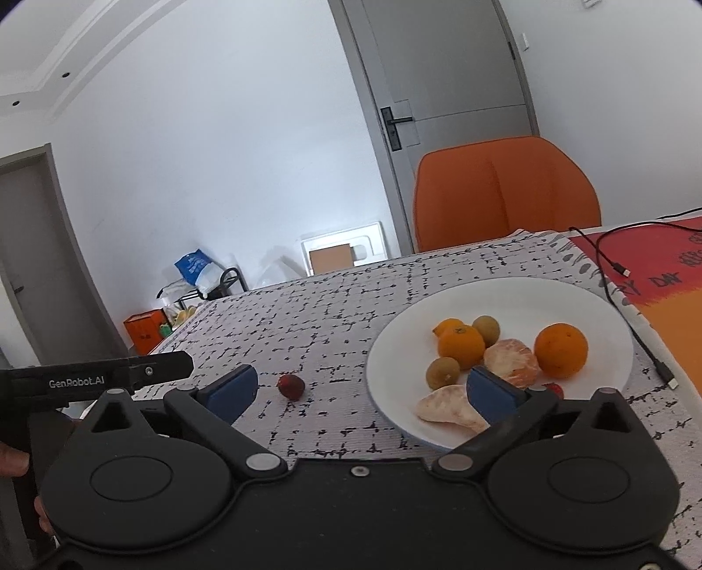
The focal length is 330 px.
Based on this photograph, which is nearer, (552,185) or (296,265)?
(552,185)

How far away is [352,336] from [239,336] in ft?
0.60

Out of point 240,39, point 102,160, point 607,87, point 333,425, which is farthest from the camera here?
point 102,160

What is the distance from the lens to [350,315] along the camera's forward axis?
0.40 m

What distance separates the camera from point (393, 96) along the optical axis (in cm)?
144.9

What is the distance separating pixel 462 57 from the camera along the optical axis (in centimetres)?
130.3

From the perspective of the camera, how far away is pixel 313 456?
0.22m

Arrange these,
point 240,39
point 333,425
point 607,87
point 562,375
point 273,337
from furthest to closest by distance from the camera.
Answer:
point 240,39 > point 607,87 > point 273,337 > point 333,425 > point 562,375

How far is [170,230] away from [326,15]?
1675 millimetres

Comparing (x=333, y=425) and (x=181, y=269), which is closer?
(x=333, y=425)

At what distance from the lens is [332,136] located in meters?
1.59

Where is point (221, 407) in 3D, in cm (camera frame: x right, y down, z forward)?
(-4.6, 3.9, 9.6)

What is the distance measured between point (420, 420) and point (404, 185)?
5.197 feet

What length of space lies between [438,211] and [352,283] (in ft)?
1.04

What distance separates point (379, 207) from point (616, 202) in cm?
117.9

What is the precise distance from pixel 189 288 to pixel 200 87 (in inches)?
50.37

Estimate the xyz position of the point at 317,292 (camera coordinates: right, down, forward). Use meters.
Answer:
(-0.068, 0.004, 0.513)

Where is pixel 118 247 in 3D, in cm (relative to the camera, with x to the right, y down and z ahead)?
(-190.1, -32.8, 203.9)

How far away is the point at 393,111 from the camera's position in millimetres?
1483

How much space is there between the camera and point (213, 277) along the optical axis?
1.87 metres

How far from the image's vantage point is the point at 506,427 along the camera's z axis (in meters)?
0.07

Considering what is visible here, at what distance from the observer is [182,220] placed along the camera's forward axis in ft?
6.24

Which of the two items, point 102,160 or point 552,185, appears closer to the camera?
point 552,185
